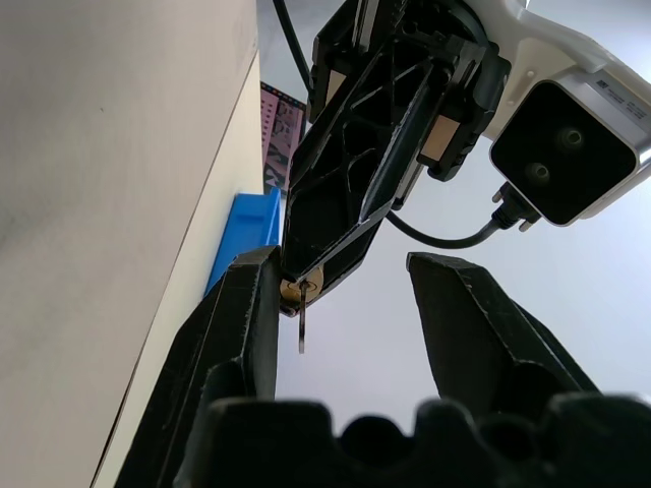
- Which has the larger depth value, the spot at 533,325 or the spot at 35,178?
- The spot at 35,178.
- how far away is the spot at 122,45 from the camera in this shot
[centimetres] Roughly is fine.
- 20 centimeters.
- From this vantage point, how far off is the spot at 128,244? [centimetres] Roughly is fine.
- 24 centimeters.
- Out of the spot at 220,203 and the spot at 65,362, which one is the farther away?
- The spot at 220,203.
- distance camera the spot at 35,385
[centimetres] Roughly is fine.
- 17 centimeters.
- Judging from the image, how far is the spot at 35,385 from the spot at 65,362? [centimetres] Roughly is fine.
- 2 centimeters.
